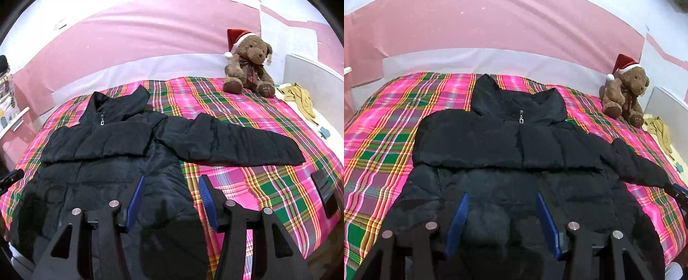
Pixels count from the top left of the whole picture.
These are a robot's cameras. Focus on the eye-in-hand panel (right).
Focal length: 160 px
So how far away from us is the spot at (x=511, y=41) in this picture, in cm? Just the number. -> 71.8
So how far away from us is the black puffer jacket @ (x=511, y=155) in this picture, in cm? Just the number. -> 28.5
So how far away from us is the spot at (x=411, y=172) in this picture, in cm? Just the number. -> 21.4
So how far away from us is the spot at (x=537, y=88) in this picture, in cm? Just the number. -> 80.3
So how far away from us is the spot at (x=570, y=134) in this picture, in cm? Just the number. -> 39.9
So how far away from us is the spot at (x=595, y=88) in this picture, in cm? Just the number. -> 93.8
